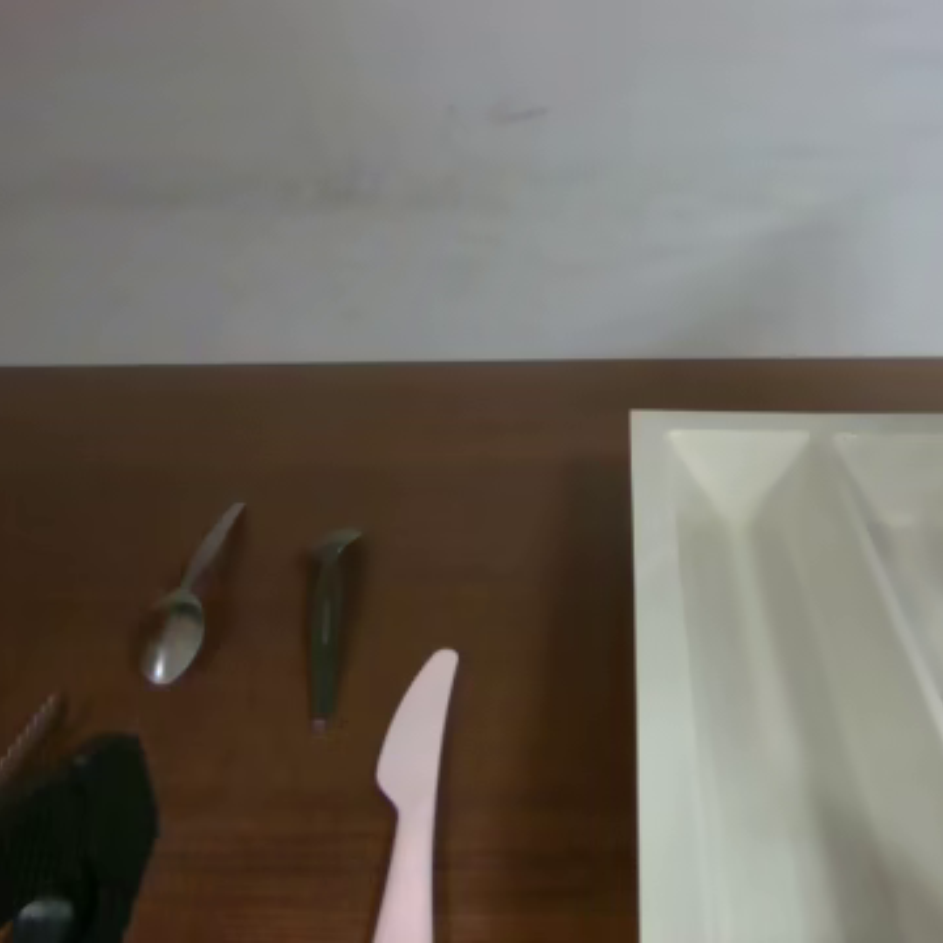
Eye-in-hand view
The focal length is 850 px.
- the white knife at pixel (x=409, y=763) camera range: 30.5 cm
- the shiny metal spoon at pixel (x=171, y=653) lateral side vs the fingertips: left
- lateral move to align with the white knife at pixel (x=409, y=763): left 5.4 cm
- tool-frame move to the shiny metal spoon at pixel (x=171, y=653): left 16.1 cm; down 15.0 cm; forward 21.1 cm
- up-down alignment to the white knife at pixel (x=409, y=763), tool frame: down 15.6 cm
